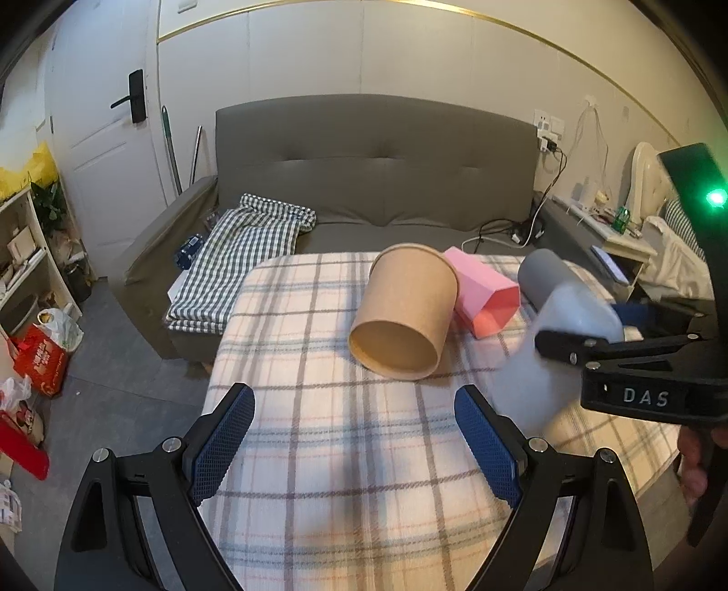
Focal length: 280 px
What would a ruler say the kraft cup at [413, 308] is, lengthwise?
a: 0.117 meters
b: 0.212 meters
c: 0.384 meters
a
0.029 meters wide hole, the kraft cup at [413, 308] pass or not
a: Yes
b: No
b
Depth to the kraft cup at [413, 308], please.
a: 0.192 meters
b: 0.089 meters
a
